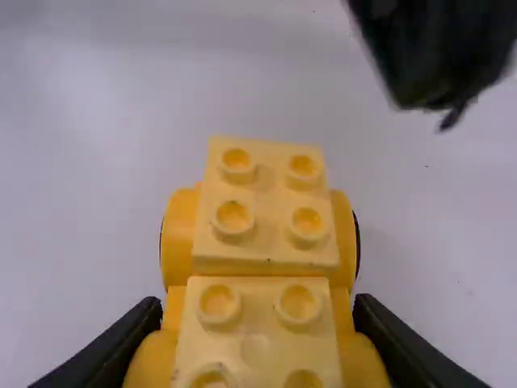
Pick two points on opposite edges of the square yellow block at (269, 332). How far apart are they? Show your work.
True size ~ 3.1 cm
Opposite edges: (180, 332), (335, 332)
Size in the image = 335 - 180 = 155 px
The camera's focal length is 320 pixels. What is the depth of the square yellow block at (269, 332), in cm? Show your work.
Distance = focal length * true size / size in the image = 320 * 3.1 / 155 = 6.4 cm
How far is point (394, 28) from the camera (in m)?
0.049
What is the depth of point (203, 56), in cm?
22.2
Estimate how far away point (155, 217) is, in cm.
13.2
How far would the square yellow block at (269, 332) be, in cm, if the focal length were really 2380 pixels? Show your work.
Distance = focal length * true size / size in the image = 2380 * 3.1 / 155 = 47.6 cm
